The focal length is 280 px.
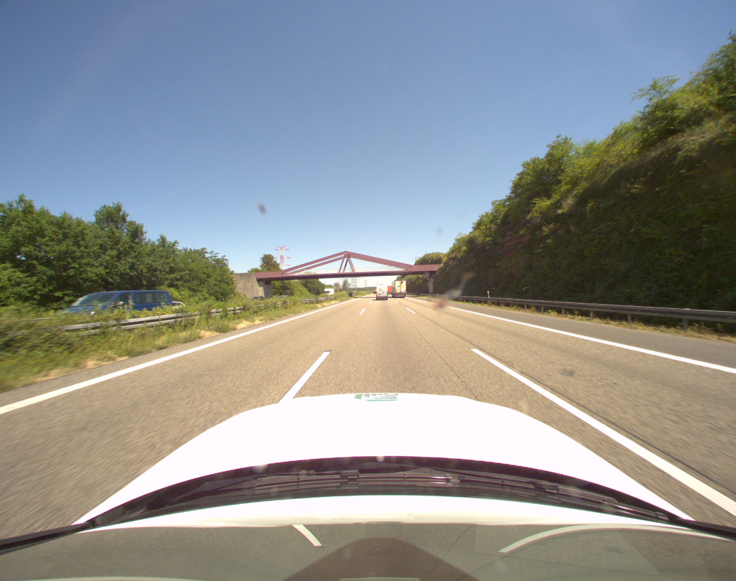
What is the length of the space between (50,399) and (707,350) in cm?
1280

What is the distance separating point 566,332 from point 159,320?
14.2 metres

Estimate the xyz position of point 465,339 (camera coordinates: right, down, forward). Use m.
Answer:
(2.81, 1.53, 8.40)

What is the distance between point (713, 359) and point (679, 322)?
7.31 m

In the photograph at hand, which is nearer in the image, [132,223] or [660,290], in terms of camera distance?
[660,290]

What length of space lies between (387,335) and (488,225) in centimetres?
3119

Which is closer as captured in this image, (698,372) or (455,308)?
(698,372)

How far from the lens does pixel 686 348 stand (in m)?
6.54

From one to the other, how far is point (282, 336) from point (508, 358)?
721 centimetres

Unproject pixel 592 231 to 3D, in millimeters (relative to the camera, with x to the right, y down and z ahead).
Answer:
(13849, -3607, 17379)

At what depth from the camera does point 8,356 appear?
5493mm

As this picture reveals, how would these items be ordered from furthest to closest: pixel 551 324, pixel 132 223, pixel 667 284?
1. pixel 132 223
2. pixel 667 284
3. pixel 551 324

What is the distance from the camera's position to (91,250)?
29894mm

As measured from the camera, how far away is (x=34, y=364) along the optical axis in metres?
5.48

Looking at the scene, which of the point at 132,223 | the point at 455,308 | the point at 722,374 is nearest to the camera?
the point at 722,374

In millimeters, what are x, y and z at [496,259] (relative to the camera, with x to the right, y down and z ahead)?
(13779, -3220, 30663)

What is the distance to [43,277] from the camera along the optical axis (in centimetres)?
2527

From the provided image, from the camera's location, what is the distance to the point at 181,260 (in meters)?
44.5

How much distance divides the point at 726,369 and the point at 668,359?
80 centimetres

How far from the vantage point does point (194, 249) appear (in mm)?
54067

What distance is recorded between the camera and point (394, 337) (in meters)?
9.00

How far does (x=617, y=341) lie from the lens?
7.62 metres

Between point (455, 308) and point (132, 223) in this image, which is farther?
point (132, 223)
